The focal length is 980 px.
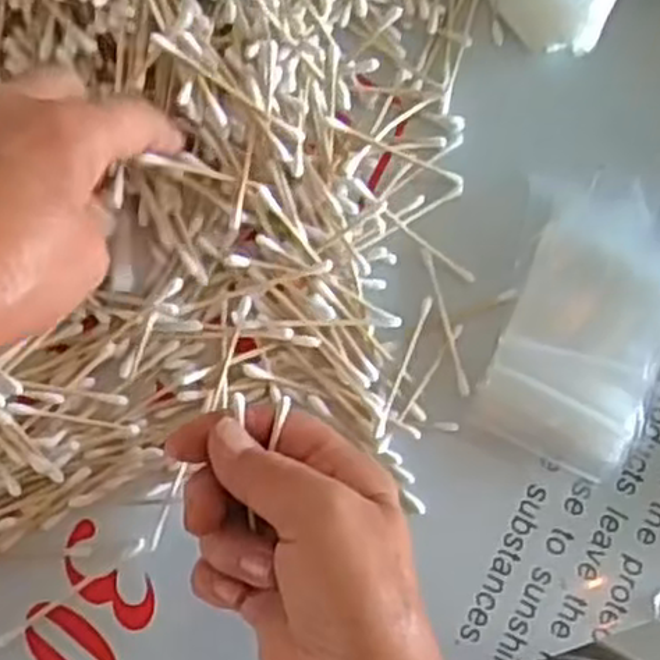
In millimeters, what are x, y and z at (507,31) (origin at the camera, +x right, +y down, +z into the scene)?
(84, -138, 474)

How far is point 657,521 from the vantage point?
0.433 meters

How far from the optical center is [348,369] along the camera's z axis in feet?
1.392

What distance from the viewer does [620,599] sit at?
42.5cm

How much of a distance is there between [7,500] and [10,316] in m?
0.121

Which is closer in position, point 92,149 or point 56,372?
point 92,149

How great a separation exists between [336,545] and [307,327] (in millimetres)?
127

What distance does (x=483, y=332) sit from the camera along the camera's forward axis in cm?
44.0

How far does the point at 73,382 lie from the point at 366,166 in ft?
0.528

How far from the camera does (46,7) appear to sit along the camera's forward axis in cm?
42.5

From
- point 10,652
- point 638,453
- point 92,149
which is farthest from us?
point 638,453

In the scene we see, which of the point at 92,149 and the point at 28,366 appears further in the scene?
the point at 28,366

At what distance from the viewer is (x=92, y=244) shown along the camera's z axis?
1.145 feet

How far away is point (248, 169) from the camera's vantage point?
425mm

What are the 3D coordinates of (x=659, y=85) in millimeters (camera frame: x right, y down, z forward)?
(157, -115, 474)

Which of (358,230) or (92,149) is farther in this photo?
(358,230)

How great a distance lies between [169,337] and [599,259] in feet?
0.637

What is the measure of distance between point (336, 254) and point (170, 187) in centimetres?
7.7

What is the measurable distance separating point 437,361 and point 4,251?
0.196m

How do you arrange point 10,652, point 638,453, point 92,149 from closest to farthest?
point 92,149 → point 10,652 → point 638,453

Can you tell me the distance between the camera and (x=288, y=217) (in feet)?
1.398

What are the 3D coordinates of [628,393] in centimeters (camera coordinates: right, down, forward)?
(13.4, 2.8, 43.0)

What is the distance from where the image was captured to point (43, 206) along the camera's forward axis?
1.077 feet
